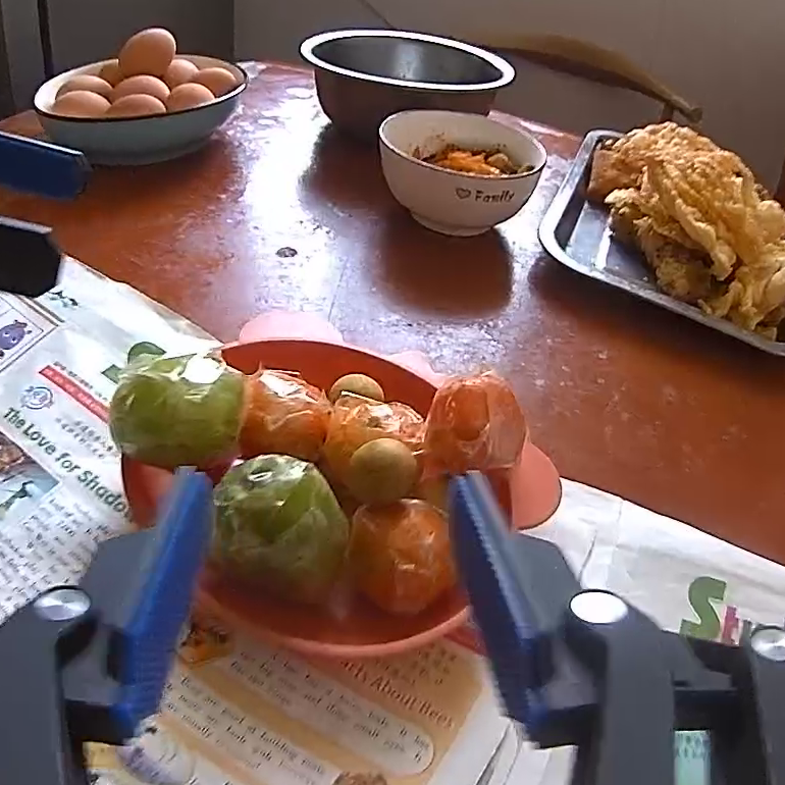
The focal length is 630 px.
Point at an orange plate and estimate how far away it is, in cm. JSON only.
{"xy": [349, 628], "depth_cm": 19.2}
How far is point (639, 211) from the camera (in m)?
0.41
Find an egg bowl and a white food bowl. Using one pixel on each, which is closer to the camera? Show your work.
Egg bowl: pixel (140, 140), depth ≈ 44.5 cm
White food bowl: pixel (451, 204), depth ≈ 38.0 cm
Compare the depths: 38.0 < 44.5
Closer: white food bowl
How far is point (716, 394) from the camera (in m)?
0.31
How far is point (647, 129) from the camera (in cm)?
40.3
